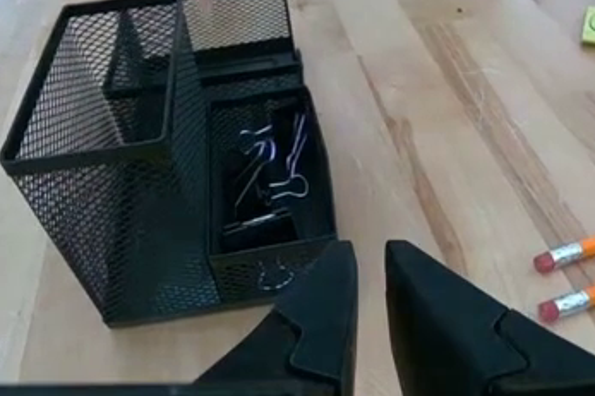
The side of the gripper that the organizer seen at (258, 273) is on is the left.
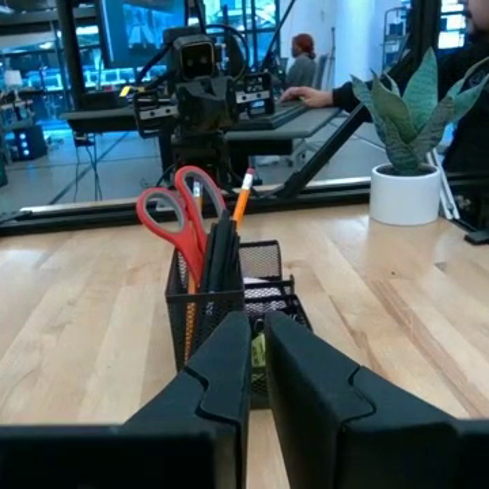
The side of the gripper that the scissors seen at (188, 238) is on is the left.
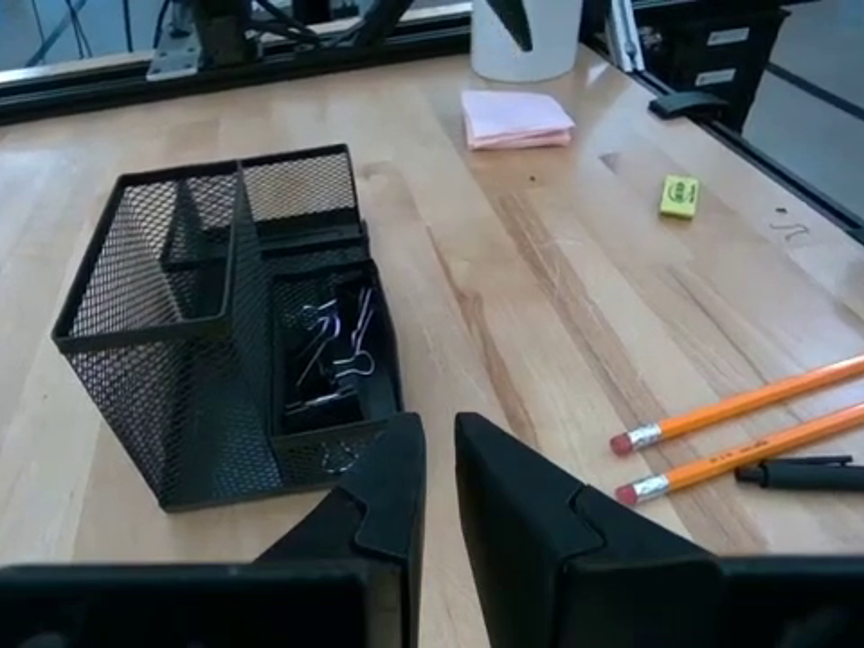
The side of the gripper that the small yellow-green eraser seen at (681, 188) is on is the right.
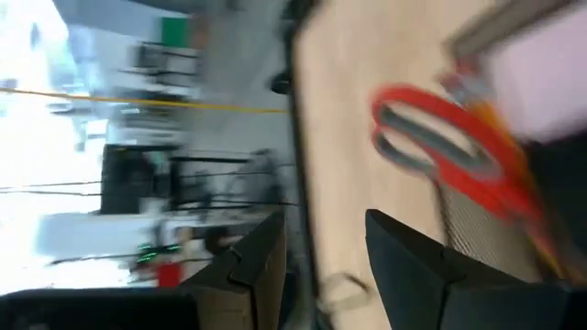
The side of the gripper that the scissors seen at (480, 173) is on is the right.
